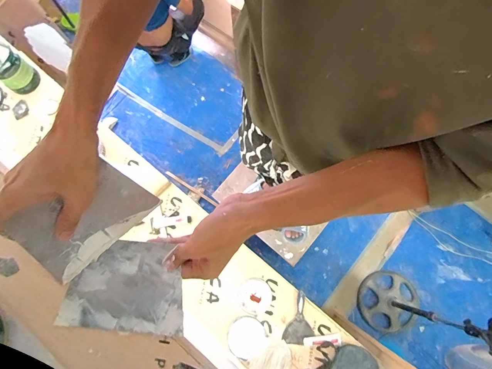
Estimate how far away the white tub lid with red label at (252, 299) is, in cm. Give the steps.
Opposite edges: (254, 278), (254, 315)
Real span ≈ 17.2 cm
Span in the image = 315 − 278 = 37 px
Focal length ≈ 300 px
Depth = focal length × real span ÷ span in the image = 300 × 17.2 ÷ 37 = 139.5 cm
